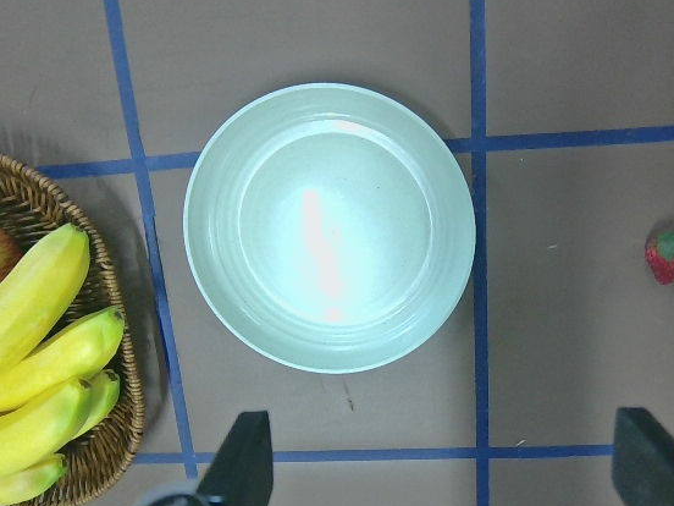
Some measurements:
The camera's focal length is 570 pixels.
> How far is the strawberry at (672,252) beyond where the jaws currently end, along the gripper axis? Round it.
Approx. 22 cm.
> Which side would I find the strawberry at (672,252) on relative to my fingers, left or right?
Pretty sure it's right.
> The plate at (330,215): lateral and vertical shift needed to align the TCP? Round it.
Go 7 cm to the left and 4 cm up.
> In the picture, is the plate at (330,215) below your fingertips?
No.
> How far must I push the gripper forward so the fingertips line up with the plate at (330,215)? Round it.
Estimated 25 cm.
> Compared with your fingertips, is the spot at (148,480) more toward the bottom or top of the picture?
The spot at (148,480) is nearer the bottom of the picture than the fingertips.
